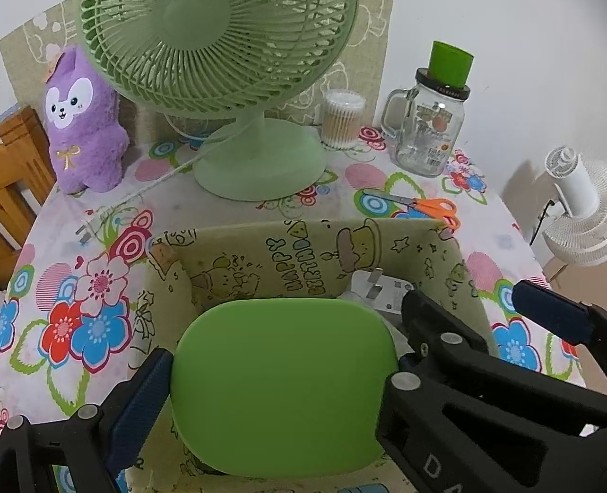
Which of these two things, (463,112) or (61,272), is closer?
(61,272)

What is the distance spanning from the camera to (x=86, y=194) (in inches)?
13.03

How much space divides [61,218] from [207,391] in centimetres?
37.8

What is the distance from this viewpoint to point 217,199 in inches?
12.83

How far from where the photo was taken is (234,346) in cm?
10.3

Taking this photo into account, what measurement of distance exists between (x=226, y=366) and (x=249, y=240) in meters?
0.089

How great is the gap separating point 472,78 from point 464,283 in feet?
1.516

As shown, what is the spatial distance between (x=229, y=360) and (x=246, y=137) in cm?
28.9

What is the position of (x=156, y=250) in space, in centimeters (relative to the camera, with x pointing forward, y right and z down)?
(15.7, -8.7, 0.1)

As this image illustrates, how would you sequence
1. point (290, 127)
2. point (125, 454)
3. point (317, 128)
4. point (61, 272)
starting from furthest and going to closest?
1. point (317, 128)
2. point (290, 127)
3. point (61, 272)
4. point (125, 454)

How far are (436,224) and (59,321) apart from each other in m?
0.356

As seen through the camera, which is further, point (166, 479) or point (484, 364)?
point (166, 479)

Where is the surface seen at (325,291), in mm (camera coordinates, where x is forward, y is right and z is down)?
(222, 18, 35)

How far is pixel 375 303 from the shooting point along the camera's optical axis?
183mm

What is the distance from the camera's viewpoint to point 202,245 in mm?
171

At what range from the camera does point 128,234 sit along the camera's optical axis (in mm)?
287

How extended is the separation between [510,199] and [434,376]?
0.852 meters

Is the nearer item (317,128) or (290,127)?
(290,127)

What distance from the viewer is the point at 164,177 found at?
34.5 centimetres

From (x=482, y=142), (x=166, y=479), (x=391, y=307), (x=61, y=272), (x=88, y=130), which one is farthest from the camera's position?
(x=482, y=142)

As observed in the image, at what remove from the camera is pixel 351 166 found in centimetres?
37.9

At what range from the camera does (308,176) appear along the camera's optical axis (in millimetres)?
349

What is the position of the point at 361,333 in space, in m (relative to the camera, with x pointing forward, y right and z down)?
(0.109, 0.023, 0.034)
